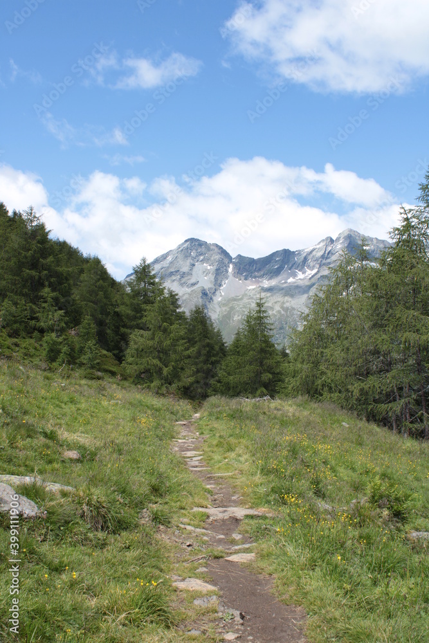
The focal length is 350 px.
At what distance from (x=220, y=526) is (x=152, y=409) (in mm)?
11500

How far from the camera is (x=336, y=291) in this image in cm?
2825

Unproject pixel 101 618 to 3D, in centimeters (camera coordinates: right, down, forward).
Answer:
(-110, 290, 342)

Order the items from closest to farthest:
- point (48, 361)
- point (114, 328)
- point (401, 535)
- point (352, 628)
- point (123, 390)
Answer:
point (352, 628)
point (401, 535)
point (123, 390)
point (48, 361)
point (114, 328)

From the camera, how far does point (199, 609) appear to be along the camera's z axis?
3.97 m

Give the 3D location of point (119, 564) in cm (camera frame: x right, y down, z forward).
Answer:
(-118, 302, 437)

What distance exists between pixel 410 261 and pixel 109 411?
1693 cm

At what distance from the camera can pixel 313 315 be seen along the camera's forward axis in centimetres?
3009

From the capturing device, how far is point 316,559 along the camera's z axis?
4648 mm

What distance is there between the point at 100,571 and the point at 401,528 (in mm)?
5266

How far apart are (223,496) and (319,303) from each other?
78.7 ft

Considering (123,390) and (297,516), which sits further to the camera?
(123,390)

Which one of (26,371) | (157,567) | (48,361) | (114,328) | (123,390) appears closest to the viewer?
(157,567)

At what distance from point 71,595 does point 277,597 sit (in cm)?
245

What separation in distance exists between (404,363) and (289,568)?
58.1 ft

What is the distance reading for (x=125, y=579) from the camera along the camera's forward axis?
13.3ft

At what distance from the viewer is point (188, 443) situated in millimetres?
13188

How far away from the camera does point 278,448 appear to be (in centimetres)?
980

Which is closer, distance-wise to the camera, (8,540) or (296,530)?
(8,540)

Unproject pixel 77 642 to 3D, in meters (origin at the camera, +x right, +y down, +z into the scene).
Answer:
(-1.20, 2.81, 3.07)

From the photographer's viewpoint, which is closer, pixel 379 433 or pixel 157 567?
pixel 157 567

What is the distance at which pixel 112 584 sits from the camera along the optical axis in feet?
12.6

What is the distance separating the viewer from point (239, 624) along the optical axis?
12.6ft
